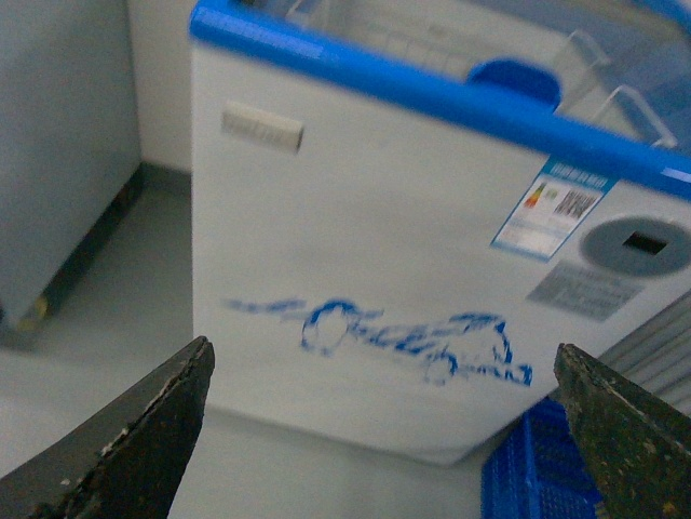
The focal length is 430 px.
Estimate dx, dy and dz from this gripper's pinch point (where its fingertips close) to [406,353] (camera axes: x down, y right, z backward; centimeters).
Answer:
(8.3, 6.5, -41.6)

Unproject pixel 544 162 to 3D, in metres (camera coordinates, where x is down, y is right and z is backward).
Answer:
(-0.078, 0.150, -0.323)

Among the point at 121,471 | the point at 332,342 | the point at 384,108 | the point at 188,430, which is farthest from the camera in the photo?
the point at 332,342

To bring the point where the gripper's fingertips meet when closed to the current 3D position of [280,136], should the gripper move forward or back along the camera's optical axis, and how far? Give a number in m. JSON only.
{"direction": "forward", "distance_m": 0.231}

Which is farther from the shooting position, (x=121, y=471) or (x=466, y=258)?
(x=466, y=258)

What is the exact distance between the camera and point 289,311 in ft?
1.615

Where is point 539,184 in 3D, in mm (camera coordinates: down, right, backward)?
(-64, 152, -336)

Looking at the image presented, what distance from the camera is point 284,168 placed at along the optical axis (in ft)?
1.158

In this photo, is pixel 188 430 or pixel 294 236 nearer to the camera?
pixel 188 430

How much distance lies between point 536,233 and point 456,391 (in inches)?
10.97

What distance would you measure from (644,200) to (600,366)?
0.312 m

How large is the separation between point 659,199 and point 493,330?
19.8 cm

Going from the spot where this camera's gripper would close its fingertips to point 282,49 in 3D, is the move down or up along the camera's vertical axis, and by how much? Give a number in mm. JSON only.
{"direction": "up", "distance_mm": 167}

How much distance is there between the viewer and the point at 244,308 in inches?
19.70

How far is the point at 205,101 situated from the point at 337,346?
0.317m

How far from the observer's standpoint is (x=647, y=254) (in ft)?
1.194

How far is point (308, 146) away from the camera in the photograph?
0.336 metres

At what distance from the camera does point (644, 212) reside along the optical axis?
1.113ft

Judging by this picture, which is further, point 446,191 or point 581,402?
point 446,191

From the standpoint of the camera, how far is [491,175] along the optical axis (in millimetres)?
335

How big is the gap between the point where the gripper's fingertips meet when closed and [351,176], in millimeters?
266

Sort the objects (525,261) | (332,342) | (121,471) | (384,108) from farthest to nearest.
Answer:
1. (332,342)
2. (525,261)
3. (384,108)
4. (121,471)

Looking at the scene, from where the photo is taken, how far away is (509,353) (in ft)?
1.608

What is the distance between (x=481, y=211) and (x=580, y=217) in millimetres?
80

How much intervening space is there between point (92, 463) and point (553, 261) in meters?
0.394

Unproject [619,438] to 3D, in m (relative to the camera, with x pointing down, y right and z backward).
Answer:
(0.032, 0.051, -0.080)

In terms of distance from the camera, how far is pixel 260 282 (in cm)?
46.4
